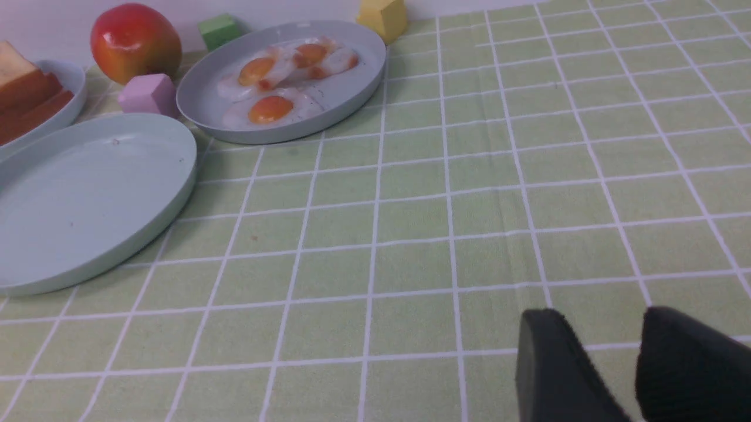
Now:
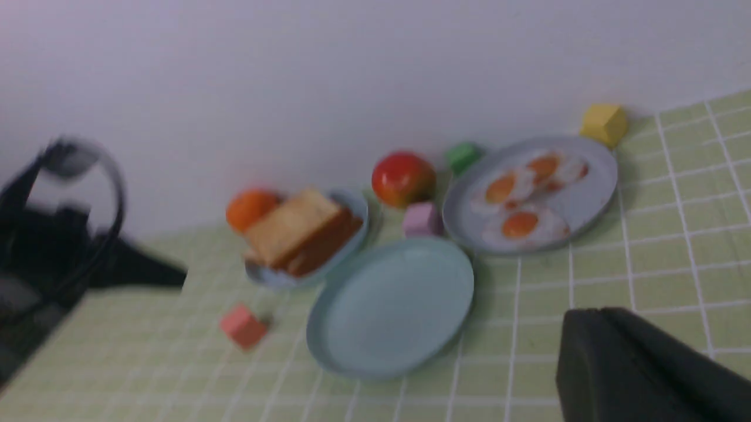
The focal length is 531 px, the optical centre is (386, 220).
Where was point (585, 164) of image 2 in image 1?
[356, 55]
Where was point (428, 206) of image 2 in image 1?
[159, 77]
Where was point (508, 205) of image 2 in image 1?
[261, 87]
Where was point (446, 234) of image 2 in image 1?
[178, 115]
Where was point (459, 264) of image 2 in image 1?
[185, 145]
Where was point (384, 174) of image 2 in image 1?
[106, 34]
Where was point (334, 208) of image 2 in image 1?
[30, 69]
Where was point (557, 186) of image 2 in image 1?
[322, 74]
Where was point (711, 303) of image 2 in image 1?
[458, 190]
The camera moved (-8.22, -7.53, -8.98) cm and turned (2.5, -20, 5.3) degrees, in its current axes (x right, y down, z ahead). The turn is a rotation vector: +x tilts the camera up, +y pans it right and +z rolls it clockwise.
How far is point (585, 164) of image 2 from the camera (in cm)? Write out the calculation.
Match in image 1: (356, 55)
Lens distortion: small
Corrected for the turn = (356, 55) rotated by (-2.5, 20, -5.3) degrees = (530, 69)
Parallax in y = 69 - 164 = -95 px
Pixels from centre = 69 - 220 = -151 px
Depth = (focal length * move down - pixels from centre * move ahead) / parallax = (531 * (-7.53) - (-151) * (-8.98)) / (-95) = (-3998.43 - 1355.98) / (-95) = -5354.41 / (-95) = 56.4 cm
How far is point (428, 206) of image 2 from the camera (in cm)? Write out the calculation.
Match in image 1: (159, 77)
Lens distortion: small
Corrected for the turn = (159, 77) rotated by (-2.5, 20, -5.3) degrees = (348, 124)
Parallax in y = 124 - 206 = -82 px
Pixels from centre = 124 - 220 = -96 px
Depth = (focal length * move down - pixels from centre * move ahead) / parallax = (531 * (-7.53) - (-96) * (-8.98)) / (-82) = (-3998.43 - 862.08) / (-82) = -4860.51 / (-82) = 59.3 cm
